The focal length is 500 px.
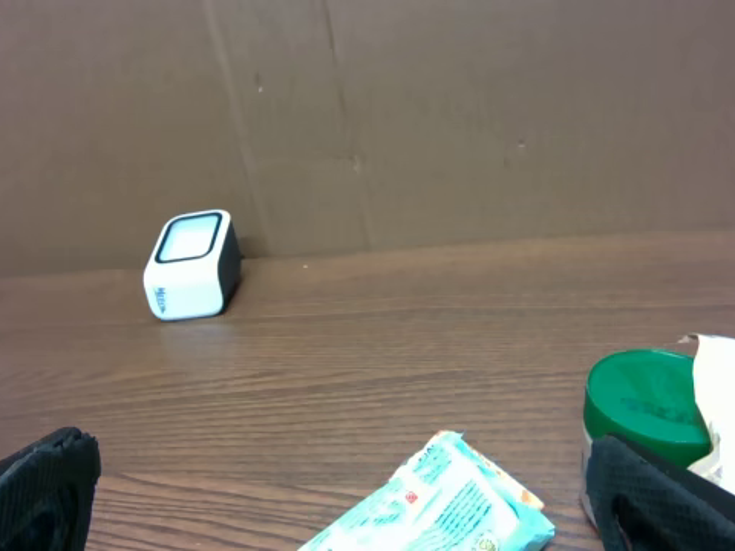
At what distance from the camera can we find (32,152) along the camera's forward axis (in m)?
0.717

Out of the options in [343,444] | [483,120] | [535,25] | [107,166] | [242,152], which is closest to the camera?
[343,444]

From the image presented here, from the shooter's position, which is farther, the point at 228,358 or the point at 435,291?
the point at 435,291

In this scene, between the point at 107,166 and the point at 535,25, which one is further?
the point at 107,166

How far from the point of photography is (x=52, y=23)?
0.614 meters

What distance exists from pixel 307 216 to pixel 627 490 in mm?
600

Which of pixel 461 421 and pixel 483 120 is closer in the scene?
pixel 461 421

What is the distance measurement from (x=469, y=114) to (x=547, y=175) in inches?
4.45

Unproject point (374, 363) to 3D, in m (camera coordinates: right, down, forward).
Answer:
(0.006, 0.076, 0.431)

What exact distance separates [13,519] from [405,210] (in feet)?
1.881

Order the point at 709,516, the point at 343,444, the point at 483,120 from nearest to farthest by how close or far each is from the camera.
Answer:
the point at 709,516, the point at 343,444, the point at 483,120

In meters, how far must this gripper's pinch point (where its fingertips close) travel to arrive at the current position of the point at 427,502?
0.175

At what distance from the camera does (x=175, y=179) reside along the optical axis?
680 mm

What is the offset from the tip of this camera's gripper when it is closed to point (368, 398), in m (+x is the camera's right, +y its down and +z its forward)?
(0.004, 0.062, 0.296)

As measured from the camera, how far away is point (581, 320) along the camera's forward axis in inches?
17.21

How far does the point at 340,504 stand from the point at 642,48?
0.501m

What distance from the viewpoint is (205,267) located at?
54.0 cm

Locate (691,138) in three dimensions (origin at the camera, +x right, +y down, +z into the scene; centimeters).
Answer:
(33.6, -14.2, 52.1)

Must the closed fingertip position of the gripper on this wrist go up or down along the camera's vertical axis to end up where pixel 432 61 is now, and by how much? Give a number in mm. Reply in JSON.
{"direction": "up", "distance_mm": 266}

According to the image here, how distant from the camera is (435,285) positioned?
0.540m

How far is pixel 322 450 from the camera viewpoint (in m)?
0.348

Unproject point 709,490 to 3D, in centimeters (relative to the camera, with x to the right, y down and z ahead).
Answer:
(4.8, 3.0, 7.1)

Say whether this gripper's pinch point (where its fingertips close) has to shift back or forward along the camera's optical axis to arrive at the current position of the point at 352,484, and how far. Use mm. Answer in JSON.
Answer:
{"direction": "forward", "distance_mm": 223}

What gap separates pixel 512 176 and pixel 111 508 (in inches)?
19.74

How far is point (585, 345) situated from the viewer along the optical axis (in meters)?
0.406

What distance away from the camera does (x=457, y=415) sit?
0.358 meters

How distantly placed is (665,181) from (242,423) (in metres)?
0.500
